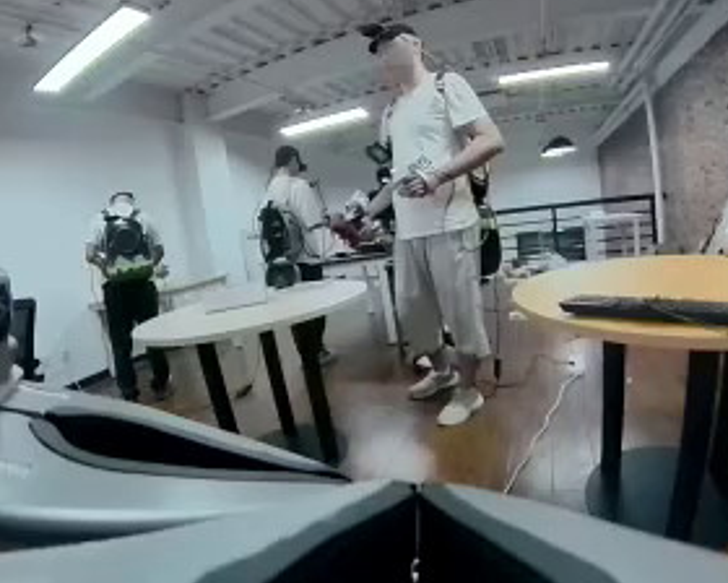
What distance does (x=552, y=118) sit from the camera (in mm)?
5427

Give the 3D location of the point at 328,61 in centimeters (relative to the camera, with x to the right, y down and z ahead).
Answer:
(-40.9, -238.2, 375.7)

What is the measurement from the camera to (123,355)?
8.613 feet

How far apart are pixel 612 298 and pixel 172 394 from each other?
3001 mm

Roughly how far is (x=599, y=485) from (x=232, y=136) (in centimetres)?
530.0

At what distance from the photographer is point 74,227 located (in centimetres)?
341.8

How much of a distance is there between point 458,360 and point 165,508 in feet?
6.311

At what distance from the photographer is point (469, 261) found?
1.728m

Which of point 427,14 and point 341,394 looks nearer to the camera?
point 341,394

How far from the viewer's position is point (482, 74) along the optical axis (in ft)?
15.493

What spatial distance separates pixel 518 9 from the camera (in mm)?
2940

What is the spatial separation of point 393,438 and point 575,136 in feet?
18.482

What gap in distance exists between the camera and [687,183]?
3539 mm

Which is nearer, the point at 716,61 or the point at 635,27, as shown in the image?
the point at 716,61

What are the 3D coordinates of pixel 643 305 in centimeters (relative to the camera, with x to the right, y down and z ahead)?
(54.3, 2.9, 65.3)

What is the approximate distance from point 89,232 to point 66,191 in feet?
4.894

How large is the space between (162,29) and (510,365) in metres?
3.604

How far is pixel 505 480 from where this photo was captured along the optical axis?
1408 millimetres

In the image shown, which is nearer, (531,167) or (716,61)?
(716,61)

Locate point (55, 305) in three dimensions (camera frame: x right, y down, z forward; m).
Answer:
(-2.892, 0.136, 3.265)

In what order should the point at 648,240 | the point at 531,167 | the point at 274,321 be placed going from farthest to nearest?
1. the point at 531,167
2. the point at 648,240
3. the point at 274,321

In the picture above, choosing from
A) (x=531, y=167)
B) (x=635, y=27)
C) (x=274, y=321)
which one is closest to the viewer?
(x=274, y=321)

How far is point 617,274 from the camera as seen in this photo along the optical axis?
1.109 m
